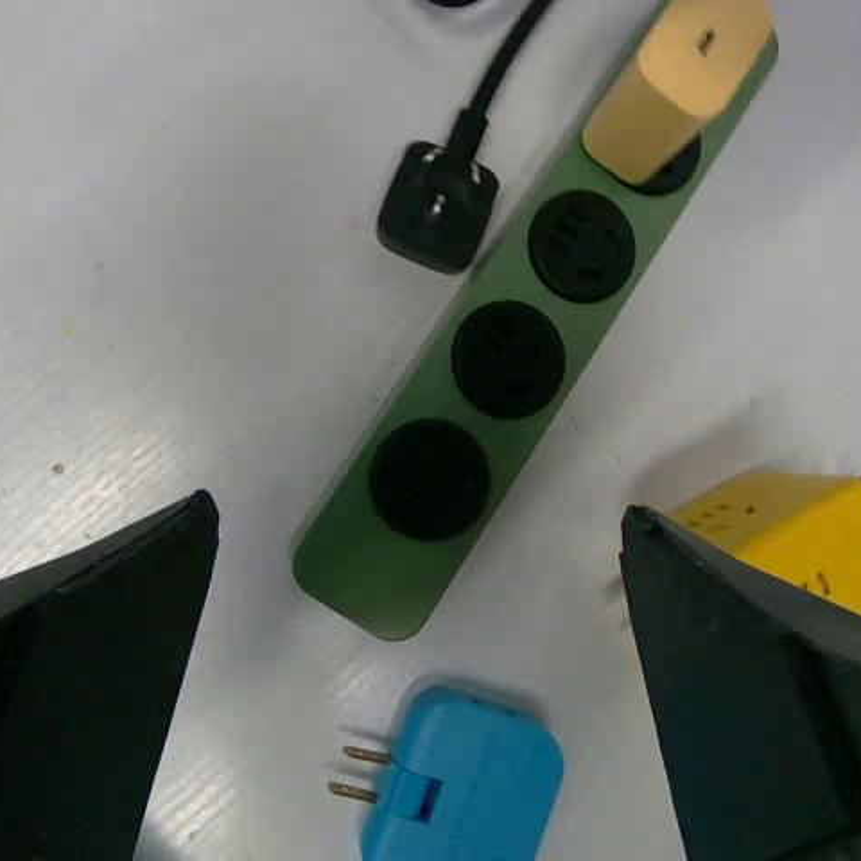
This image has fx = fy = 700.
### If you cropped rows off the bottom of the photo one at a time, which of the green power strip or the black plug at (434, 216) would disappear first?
the green power strip

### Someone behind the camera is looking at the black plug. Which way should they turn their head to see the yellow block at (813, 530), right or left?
right

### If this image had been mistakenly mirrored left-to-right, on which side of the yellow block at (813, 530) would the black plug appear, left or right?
right

